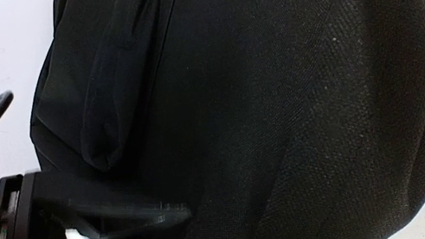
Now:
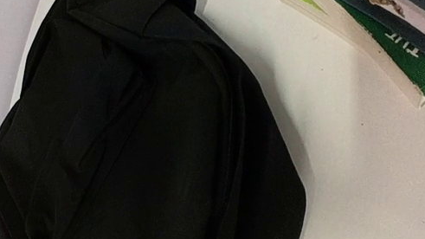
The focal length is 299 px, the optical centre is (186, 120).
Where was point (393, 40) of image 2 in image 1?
out of view
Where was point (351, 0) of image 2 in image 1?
out of view
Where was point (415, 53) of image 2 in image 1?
out of view
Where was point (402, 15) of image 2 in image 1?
out of view
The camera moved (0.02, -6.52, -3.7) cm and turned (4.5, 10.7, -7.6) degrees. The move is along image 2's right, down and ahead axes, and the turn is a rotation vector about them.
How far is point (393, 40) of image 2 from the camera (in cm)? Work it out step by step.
In image 1: out of view, so can't triangulate
Depth ≈ 11.0 cm
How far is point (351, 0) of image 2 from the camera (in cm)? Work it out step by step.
In image 1: out of view, so can't triangulate
Depth ≈ 11.8 cm
